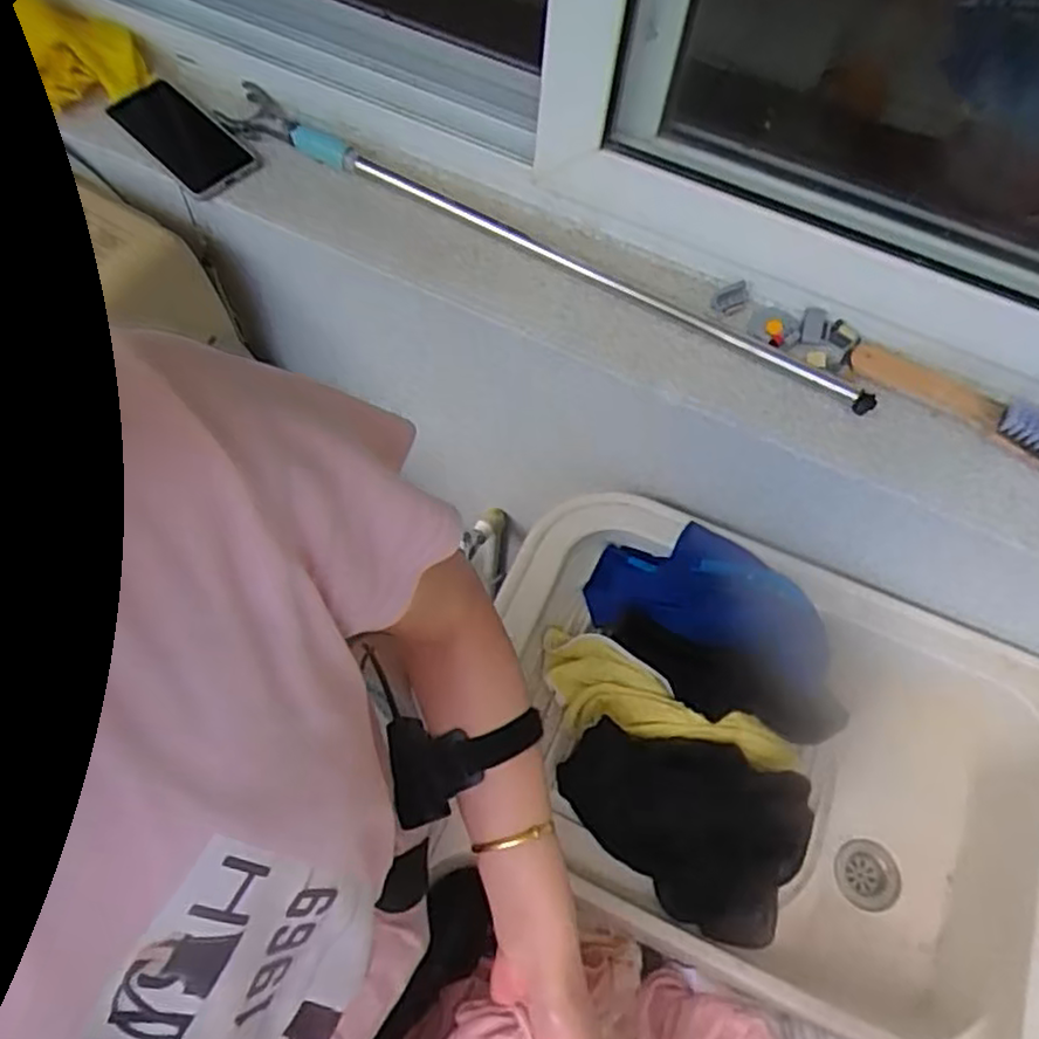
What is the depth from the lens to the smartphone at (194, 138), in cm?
76.4
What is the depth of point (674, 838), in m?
0.645
